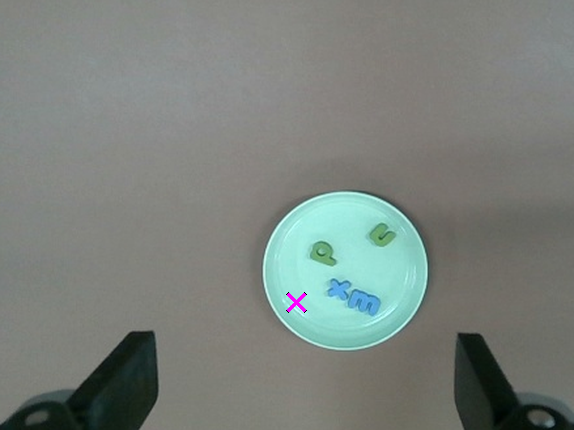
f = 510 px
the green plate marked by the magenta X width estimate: 20cm
